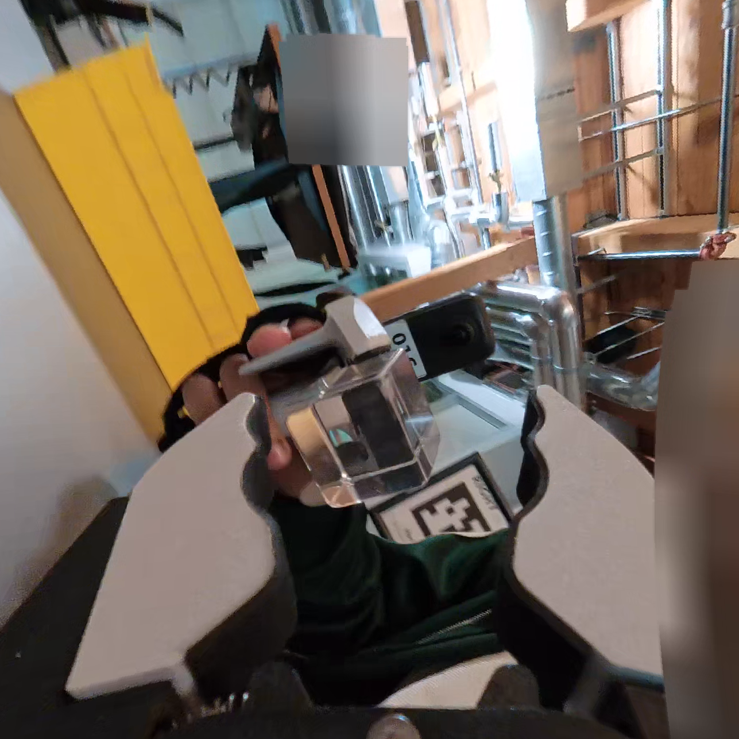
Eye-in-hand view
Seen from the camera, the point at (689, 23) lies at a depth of 256.4 cm.
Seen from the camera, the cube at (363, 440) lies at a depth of 14.8 cm.
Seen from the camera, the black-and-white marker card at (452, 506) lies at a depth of 105.4 cm.
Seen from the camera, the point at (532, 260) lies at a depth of 337.0 cm.
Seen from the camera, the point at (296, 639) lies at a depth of 38.2 cm.
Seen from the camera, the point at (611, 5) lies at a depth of 257.9 cm.
